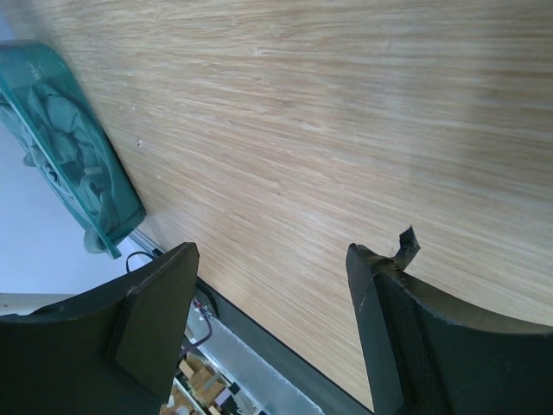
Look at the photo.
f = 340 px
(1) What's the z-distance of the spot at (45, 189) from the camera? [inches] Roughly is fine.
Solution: approximately 28 in
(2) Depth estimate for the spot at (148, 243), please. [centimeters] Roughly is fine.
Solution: approximately 72 cm
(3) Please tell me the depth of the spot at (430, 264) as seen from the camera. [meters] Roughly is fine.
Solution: approximately 0.19 m
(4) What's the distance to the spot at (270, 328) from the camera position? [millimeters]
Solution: approximately 462 mm
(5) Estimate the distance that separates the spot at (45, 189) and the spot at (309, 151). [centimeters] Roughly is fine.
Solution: approximately 71 cm
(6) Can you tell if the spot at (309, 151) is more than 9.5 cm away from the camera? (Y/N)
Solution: Y
